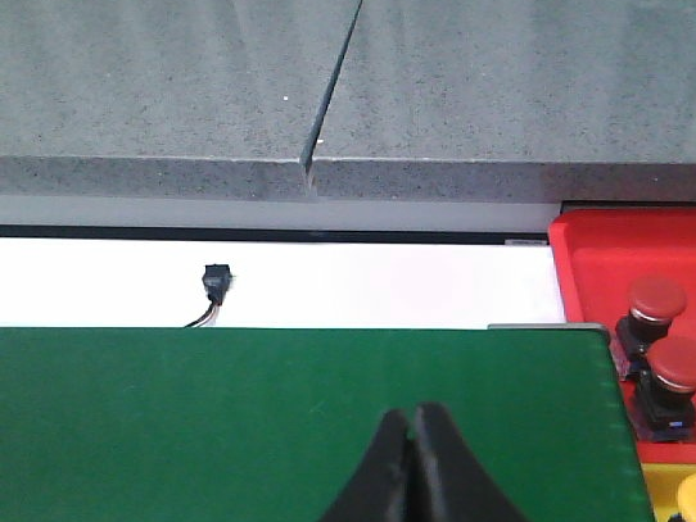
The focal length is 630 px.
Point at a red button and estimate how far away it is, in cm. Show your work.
Location: (655, 295)
Opposite edges: (628, 297), (685, 297)
Apparent size = 685 - 628 = 57 px
Physical size ≈ 3.6 cm
Distance = focal length · physical size / apparent size = 630 · 3.6 / 57 = 39.8 cm
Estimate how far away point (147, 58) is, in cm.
68.5
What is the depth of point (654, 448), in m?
0.39
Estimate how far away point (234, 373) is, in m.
0.39
